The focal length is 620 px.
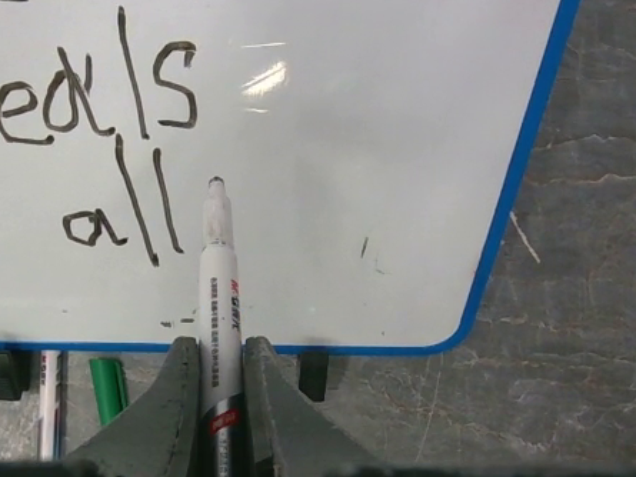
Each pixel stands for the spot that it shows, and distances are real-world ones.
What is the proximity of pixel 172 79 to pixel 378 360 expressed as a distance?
181 mm

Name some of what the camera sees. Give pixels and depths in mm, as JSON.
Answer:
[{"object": "white marker", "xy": [217, 292], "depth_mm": 146}]

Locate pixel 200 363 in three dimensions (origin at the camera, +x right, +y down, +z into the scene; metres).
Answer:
(-0.023, 0.025, 0.118)

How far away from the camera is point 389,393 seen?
31.9 cm

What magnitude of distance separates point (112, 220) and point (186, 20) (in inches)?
3.42

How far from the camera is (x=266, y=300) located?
10.74 inches

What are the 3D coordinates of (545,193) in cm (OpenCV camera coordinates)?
(11.7, -2.3, 34.4)

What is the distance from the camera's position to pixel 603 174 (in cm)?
34.8

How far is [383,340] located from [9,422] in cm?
19.7

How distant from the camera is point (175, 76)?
20.7cm

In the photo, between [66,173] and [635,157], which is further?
[635,157]

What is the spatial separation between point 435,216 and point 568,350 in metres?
0.13

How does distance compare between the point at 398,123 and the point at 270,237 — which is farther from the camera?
the point at 270,237

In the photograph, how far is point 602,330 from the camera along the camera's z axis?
0.33 metres

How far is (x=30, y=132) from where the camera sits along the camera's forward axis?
0.21 metres

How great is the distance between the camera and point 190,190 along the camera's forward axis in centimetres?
23.5

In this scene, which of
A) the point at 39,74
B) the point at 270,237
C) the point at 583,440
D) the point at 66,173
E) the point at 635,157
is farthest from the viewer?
the point at 635,157

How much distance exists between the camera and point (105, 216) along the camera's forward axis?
0.24 metres
